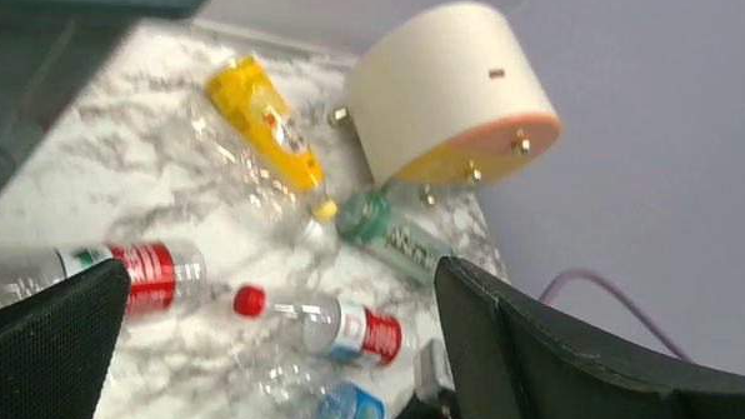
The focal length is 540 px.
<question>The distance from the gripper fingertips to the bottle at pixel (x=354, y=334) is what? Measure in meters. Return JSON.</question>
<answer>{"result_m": 0.435}</answer>
